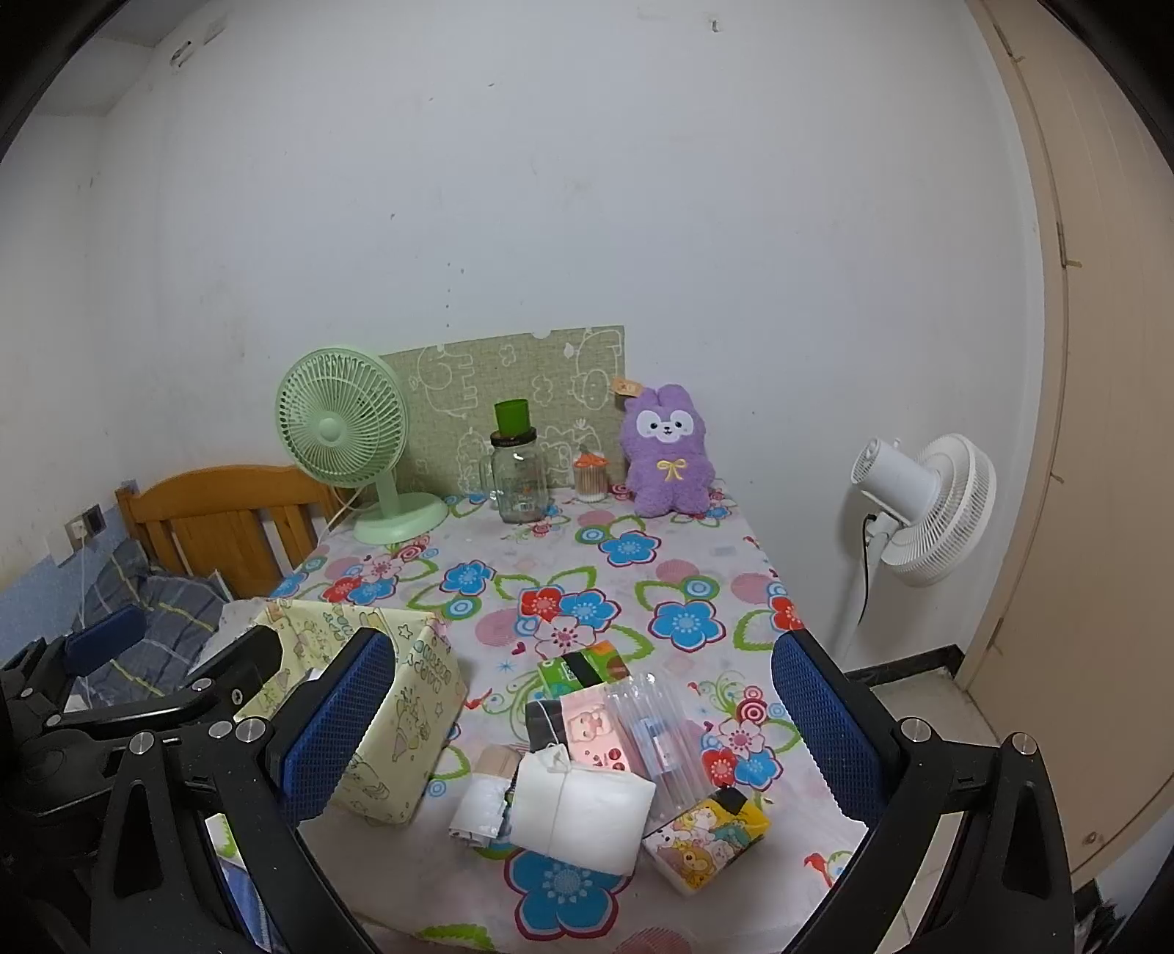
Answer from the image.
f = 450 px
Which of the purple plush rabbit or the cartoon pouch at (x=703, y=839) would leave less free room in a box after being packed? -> the purple plush rabbit
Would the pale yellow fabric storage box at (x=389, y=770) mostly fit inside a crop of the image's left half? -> yes
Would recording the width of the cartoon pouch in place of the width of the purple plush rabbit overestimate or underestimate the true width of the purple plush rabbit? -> underestimate
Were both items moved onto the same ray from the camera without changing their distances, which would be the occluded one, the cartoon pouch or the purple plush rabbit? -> the purple plush rabbit
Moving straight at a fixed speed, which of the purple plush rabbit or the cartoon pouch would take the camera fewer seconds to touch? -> the cartoon pouch
